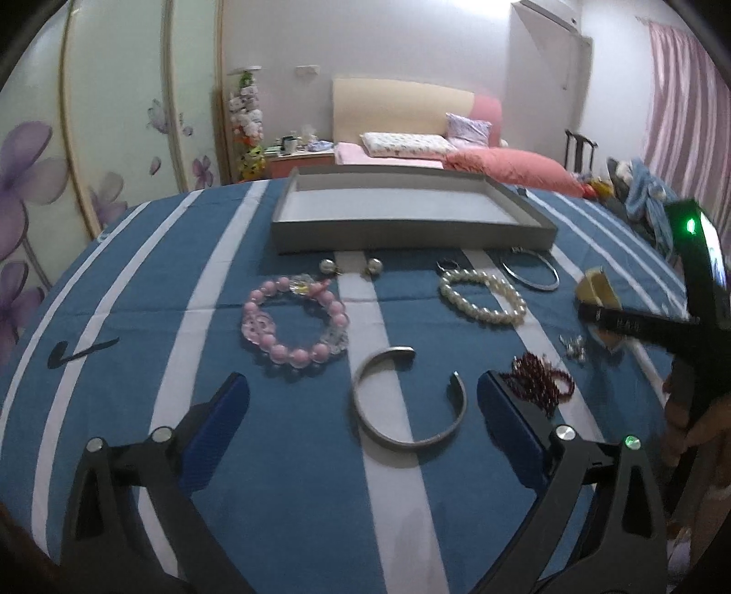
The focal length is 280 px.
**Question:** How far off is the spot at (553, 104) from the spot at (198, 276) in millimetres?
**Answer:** 3310 mm

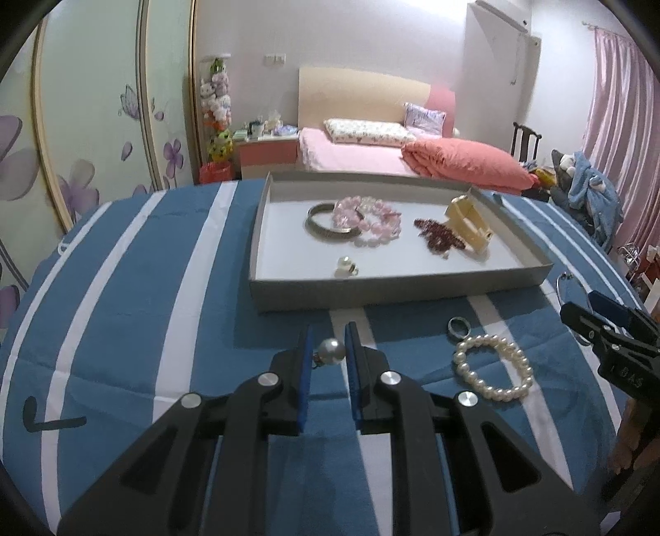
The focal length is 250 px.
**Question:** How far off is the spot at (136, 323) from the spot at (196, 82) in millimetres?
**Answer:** 2143 mm

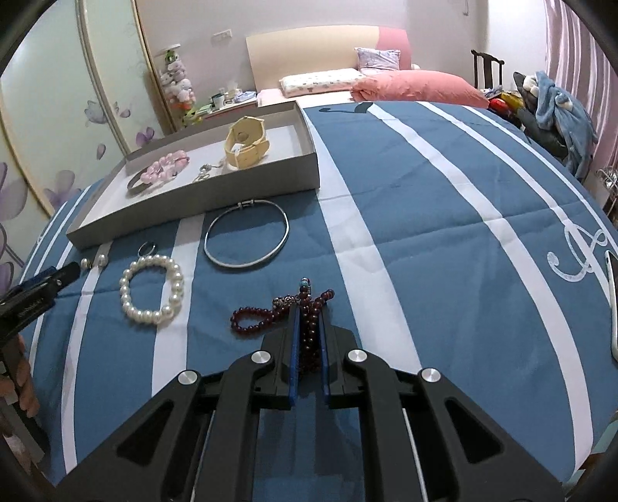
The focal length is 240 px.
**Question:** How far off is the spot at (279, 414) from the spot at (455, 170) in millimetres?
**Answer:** 261 mm

